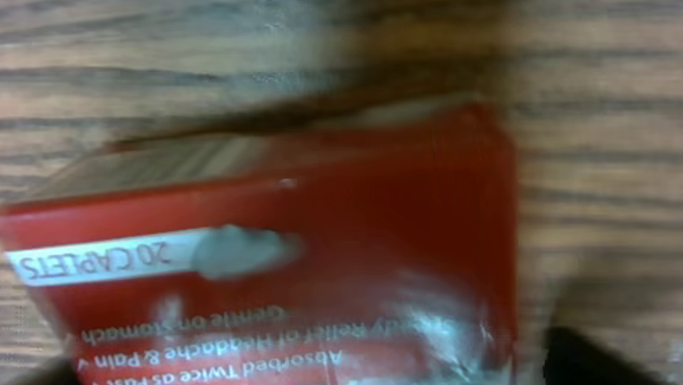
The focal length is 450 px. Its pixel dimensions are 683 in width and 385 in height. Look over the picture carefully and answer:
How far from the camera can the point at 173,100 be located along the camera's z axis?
0.263 ft

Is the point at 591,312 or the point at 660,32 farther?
the point at 591,312

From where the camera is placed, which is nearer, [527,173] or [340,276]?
[340,276]

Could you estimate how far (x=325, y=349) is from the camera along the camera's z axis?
65 millimetres

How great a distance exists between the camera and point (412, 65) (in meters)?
0.075

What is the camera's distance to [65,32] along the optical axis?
0.076 meters

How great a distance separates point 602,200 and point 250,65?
69mm

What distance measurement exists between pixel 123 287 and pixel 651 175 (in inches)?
3.57

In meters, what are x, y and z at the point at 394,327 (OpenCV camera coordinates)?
(0.007, 0.019, 0.064)

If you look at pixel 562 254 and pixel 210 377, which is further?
pixel 562 254

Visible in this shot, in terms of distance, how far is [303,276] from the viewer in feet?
0.198

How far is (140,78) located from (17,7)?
0.023 m

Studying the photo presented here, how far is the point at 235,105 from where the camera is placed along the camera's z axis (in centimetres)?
8.0

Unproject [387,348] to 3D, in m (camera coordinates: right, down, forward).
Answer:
(0.007, 0.022, 0.065)

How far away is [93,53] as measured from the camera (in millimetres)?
77

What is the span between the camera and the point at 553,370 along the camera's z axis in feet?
0.287

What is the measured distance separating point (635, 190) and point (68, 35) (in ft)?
0.347

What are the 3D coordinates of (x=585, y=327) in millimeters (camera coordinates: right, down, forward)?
(54, 30, 99)

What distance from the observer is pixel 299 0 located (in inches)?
2.82

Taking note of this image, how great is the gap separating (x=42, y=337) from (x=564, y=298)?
0.403ft
